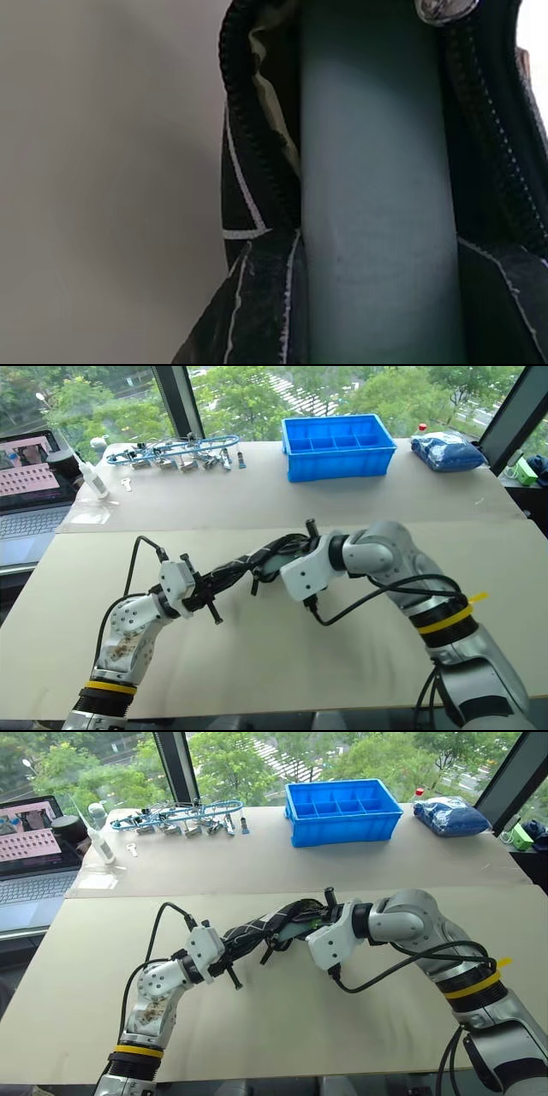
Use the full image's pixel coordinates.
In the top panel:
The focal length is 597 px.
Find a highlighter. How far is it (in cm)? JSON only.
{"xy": [383, 244], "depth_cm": 8.6}
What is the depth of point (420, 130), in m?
0.089
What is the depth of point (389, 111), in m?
0.089
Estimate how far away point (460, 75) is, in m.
0.095
